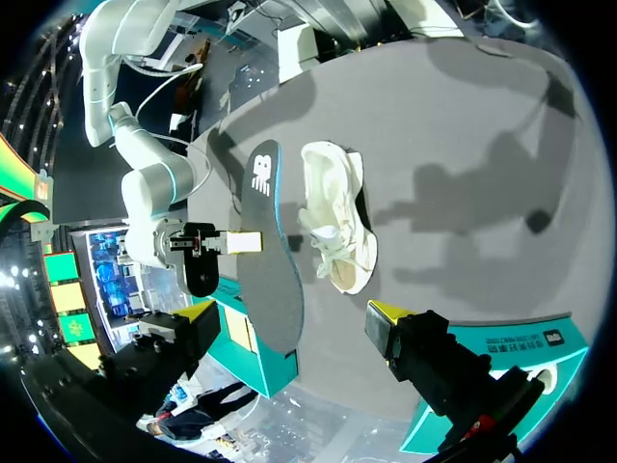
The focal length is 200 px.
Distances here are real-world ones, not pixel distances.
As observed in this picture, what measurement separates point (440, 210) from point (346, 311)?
294mm

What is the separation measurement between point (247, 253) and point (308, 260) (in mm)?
263

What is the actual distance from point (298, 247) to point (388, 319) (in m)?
0.423

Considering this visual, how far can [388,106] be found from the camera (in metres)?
0.329

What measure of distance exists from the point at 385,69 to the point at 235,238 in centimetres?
45.1

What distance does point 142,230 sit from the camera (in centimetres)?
30.0

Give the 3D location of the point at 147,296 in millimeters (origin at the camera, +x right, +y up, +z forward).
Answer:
(-5221, -2295, 5312)

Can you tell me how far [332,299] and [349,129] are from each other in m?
0.383

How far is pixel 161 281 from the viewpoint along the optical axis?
3880mm

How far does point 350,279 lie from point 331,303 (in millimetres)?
132

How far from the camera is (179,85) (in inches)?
81.19

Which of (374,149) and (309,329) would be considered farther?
(309,329)

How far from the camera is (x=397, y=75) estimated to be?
301 mm

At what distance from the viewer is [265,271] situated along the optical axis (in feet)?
0.737

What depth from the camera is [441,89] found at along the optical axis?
0.834ft

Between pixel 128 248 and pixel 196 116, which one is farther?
pixel 196 116

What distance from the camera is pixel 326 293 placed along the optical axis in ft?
1.520

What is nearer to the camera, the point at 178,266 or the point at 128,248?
the point at 178,266

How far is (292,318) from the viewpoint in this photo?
0.204m

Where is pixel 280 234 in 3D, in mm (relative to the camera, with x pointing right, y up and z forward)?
(-21, -5, 216)

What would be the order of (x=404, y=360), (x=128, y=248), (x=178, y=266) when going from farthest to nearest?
(x=128, y=248), (x=178, y=266), (x=404, y=360)

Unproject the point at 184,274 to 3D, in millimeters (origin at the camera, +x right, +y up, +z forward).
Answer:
(-163, -63, 252)

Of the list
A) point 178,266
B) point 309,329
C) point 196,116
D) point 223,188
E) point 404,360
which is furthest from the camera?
point 196,116
